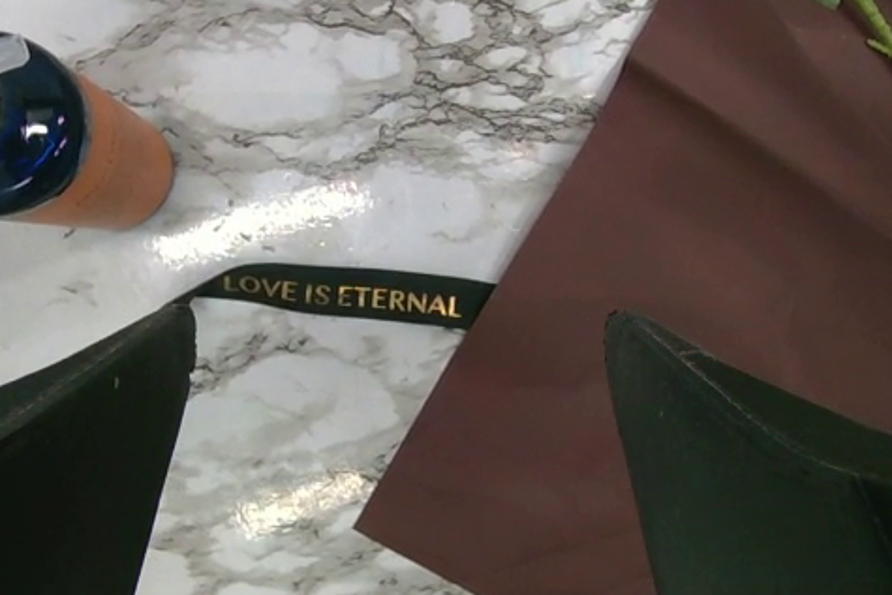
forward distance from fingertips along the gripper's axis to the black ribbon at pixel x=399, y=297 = 13 cm.
